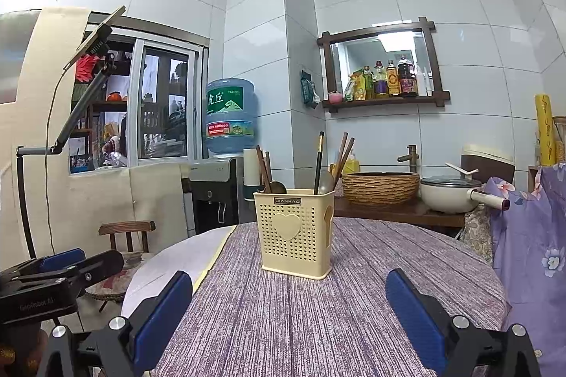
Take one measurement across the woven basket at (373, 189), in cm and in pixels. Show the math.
Actual size ≈ 13.7 cm
Opposite edges: (381, 172), (381, 205)
Size in the image = 205 − 172 = 33 px
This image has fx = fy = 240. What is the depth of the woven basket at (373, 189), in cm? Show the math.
Depth = focal length × actual size / size in the image = 240 × 13.7 / 33 = 99.6 cm
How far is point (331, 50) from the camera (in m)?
1.33
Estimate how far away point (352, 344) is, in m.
0.24
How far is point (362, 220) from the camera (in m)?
0.82
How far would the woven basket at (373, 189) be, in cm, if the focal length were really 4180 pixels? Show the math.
Depth = focal length × actual size / size in the image = 4180 × 13.7 / 33 = 1735.3 cm
